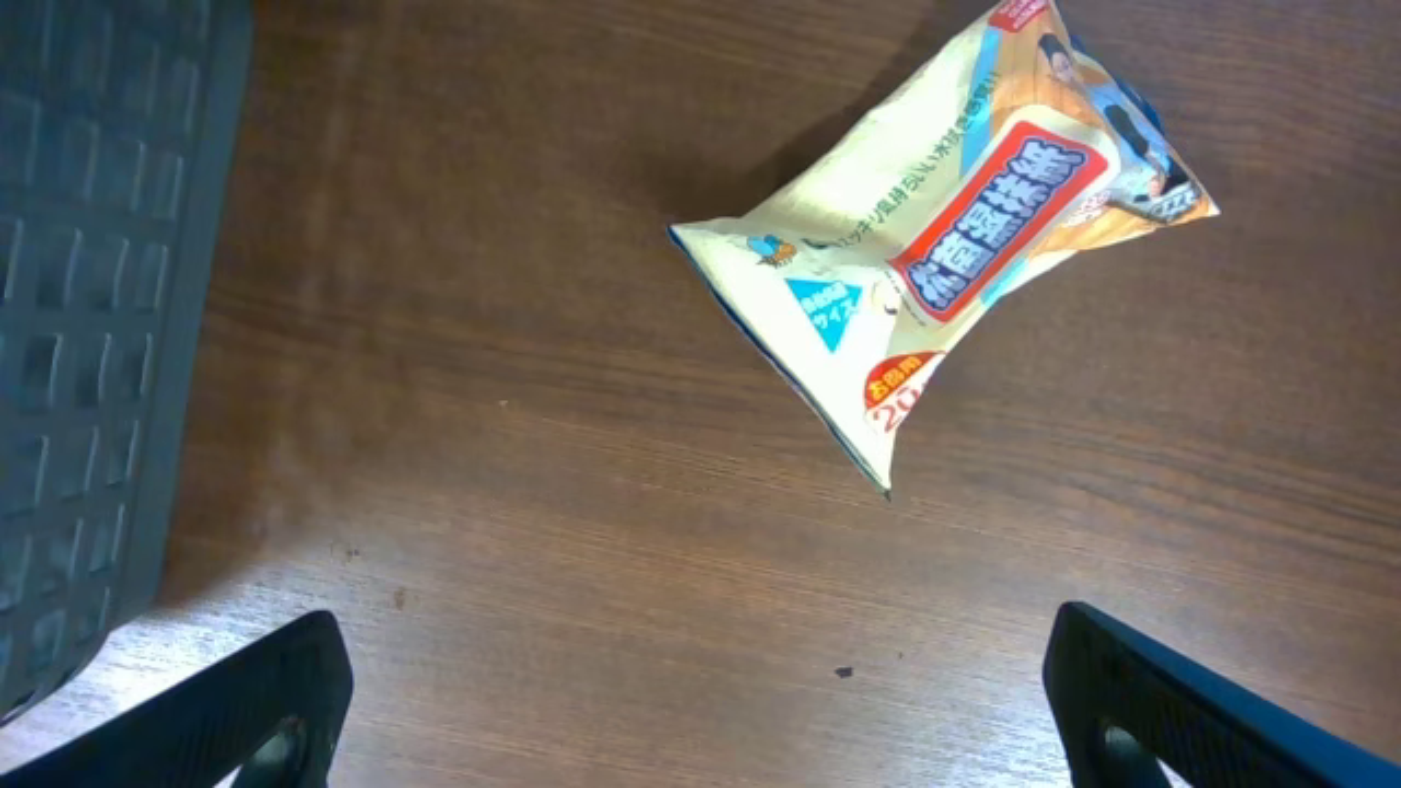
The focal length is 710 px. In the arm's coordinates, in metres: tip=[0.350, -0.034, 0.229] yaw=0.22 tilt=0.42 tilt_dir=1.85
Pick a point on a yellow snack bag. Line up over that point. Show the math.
Yellow snack bag: at (1010, 167)
Where the gripper would land: (713, 452)
Offset right in the image: about 0.117 m
Offset up in the image: about 0.119 m
Image right, in the arm's axes = (cos(yaw), sin(yaw)) = (cos(0.22), sin(0.22)) = (0.976, 0.218)
Image up, in the arm's axes = (-sin(yaw), cos(yaw)) = (-0.218, 0.976)
Move = offset right * image right + offset up * image up = 0.117 * (0.976, 0.218) + 0.119 * (-0.218, 0.976) = (0.088, 0.142) m
New position = tip + move = (0.350, -0.034) + (0.088, 0.142) = (0.438, 0.108) m
Length of the move = sqrt(0.088^2 + 0.142^2) = 0.167 m
Lined up already (within 0.02 m)? 0.167 >= 0.02, so no
